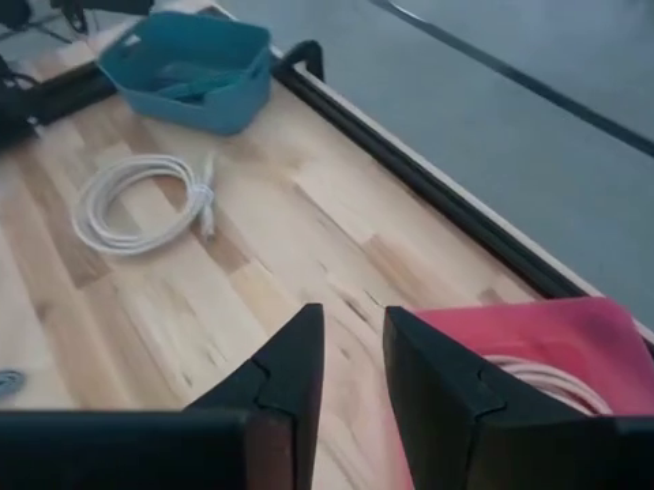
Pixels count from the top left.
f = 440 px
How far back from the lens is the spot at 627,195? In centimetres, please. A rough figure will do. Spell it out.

one hundred sixty-two centimetres

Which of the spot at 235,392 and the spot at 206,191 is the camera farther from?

the spot at 206,191

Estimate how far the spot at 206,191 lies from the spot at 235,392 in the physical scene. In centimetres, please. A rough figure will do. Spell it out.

forty-five centimetres

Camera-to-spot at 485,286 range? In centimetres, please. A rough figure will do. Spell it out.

forty-four centimetres

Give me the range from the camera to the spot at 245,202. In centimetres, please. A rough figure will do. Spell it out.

fifty-one centimetres

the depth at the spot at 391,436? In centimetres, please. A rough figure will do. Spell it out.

thirty-six centimetres

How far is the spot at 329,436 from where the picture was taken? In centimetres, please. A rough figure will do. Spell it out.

thirty-six centimetres

